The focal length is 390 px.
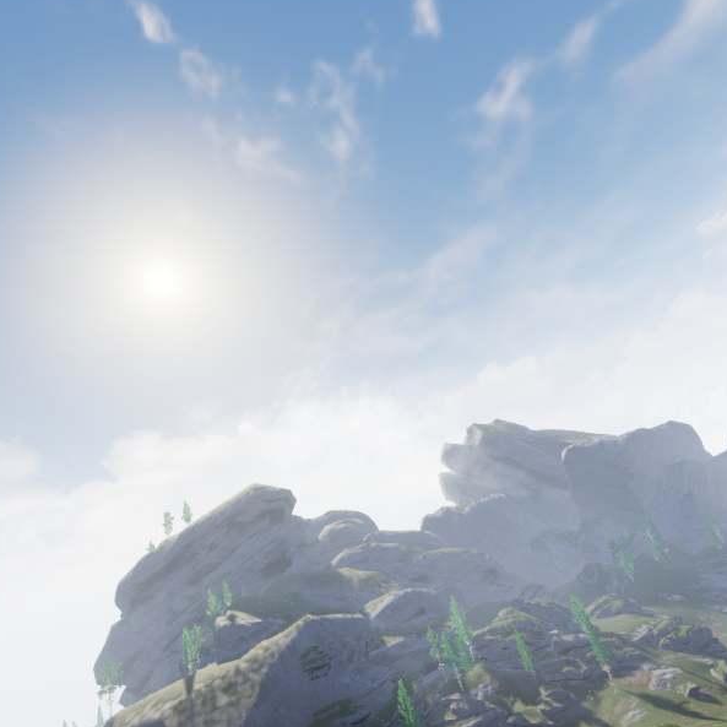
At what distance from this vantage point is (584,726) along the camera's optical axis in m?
79.8

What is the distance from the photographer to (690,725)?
230 feet

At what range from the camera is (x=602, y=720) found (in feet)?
260

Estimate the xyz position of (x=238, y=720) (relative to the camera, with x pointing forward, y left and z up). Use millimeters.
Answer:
(80003, 25266, -70830)

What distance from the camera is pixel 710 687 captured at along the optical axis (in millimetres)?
81195

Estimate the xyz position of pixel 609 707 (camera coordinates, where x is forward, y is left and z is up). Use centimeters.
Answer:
(8147, -4943, -6880)

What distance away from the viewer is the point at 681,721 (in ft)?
237

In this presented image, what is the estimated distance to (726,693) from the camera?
79.2m

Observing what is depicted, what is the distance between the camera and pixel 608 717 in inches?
3121

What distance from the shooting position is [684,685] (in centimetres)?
8054

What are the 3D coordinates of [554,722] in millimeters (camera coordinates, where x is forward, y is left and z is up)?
(81910, -38554, -72218)

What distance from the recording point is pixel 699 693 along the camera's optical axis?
7952 centimetres
